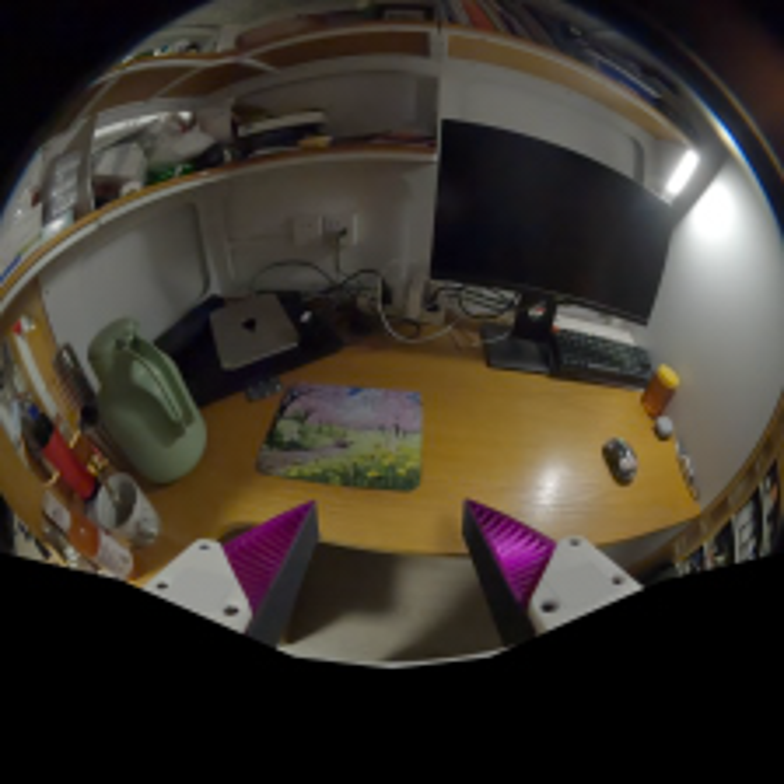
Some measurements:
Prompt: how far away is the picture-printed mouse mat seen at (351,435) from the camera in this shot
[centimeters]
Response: about 51.4 centimeters

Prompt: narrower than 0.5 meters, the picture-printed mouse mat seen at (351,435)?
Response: yes

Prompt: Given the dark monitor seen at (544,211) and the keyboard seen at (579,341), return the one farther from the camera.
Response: the keyboard

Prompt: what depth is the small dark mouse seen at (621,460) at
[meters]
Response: about 0.449 meters

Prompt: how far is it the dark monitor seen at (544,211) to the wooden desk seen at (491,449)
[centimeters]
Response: about 45.5 centimeters

